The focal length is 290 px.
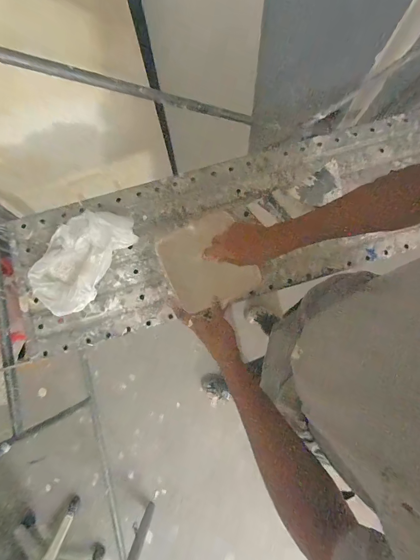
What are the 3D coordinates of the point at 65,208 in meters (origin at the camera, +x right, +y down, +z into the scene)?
(-0.386, -0.191, 0.772)

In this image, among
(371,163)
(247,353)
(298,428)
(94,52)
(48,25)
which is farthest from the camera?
(247,353)

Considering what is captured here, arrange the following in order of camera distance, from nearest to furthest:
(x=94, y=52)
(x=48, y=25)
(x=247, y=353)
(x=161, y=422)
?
(x=48, y=25) < (x=94, y=52) < (x=247, y=353) < (x=161, y=422)

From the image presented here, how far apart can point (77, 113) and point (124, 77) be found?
0.191 m

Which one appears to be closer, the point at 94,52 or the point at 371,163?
the point at 94,52

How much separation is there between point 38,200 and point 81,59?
47.5 centimetres

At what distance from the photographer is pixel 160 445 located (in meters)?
1.386

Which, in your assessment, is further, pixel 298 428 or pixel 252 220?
pixel 252 220

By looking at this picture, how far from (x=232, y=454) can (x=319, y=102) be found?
5.091ft

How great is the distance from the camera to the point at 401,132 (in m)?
0.770

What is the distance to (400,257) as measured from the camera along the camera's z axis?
2.327 feet

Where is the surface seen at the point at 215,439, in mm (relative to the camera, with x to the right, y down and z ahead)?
(29, 825, 1497)

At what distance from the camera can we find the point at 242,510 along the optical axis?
1.400 m

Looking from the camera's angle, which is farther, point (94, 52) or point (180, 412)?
point (180, 412)

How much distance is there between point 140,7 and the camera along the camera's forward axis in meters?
0.620

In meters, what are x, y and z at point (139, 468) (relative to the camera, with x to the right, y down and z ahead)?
(-0.316, 0.849, 1.302)

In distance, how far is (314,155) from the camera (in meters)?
0.774

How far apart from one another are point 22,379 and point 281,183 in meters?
1.460

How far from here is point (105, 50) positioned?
63.8cm

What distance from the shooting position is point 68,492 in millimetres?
1383

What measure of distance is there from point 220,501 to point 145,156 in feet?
5.121

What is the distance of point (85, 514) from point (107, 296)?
1.252 m

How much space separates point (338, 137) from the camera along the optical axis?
0.776m
